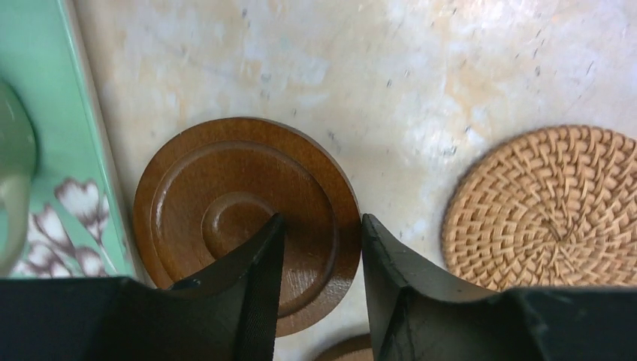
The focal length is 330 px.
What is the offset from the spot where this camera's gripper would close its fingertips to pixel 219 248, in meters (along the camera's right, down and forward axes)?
(-0.049, 0.013, 0.005)

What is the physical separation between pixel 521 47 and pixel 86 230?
22.1cm

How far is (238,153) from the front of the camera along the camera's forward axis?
14.3cm

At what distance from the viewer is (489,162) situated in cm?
13.8

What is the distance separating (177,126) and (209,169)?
1.10 inches

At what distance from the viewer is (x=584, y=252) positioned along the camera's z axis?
14.3cm

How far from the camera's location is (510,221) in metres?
0.14

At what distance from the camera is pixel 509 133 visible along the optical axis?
140 millimetres

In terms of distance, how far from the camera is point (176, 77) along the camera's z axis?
0.15m

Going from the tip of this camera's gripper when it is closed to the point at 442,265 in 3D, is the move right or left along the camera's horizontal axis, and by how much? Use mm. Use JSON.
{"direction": "right", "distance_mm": 58}

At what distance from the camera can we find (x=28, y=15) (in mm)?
143

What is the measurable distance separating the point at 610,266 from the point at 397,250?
0.380ft

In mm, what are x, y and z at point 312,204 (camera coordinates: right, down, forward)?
(-5, 11, 144)

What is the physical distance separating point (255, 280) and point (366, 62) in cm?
10.2

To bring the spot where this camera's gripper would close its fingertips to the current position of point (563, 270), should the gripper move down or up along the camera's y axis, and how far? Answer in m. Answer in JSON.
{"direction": "down", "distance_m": 0.022}

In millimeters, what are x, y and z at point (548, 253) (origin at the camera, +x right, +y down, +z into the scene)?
(101, 33, 145)

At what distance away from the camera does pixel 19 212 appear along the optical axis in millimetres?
140

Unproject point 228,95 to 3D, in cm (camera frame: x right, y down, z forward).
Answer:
(-4.3, -3.8, 14.7)

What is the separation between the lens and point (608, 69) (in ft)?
0.43

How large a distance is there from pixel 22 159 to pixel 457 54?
0.657 feet

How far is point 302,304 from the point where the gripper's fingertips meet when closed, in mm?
41

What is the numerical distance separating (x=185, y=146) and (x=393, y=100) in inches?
3.73
